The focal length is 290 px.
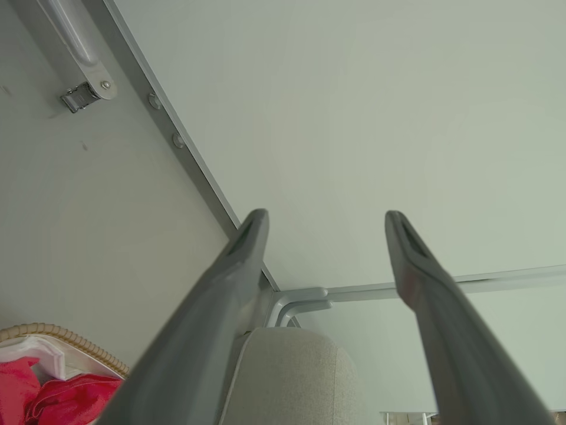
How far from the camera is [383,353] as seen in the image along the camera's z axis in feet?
3.597

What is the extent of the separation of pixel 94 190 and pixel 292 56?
1.413 ft

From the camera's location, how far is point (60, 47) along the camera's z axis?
51.1cm

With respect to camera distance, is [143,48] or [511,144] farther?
[143,48]

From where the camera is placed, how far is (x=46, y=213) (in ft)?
1.543

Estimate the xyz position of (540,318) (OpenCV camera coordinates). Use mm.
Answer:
(776, 324, 764)

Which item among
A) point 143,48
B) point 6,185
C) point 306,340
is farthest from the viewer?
point 306,340

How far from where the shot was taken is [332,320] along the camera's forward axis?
1.028 meters

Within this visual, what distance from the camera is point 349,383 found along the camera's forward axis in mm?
612

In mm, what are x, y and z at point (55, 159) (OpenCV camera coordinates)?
(-365, -86, 491)

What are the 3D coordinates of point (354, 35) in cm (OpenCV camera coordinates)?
(12.1, -30.3, 46.6)

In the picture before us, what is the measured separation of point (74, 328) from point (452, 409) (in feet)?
1.893

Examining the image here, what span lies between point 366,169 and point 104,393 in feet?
1.873

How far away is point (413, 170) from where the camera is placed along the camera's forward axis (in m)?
0.595

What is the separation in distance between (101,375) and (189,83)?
1.678 ft

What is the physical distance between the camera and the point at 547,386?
0.990 metres

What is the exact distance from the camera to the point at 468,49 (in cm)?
42.6

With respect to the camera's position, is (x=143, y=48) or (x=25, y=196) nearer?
(x=25, y=196)

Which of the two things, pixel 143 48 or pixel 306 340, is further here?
pixel 306 340

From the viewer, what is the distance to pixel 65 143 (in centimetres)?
51.0

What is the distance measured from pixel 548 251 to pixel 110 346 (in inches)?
38.54

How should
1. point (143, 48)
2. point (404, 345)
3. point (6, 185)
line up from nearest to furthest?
1. point (6, 185)
2. point (143, 48)
3. point (404, 345)

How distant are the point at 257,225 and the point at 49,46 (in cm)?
62.2
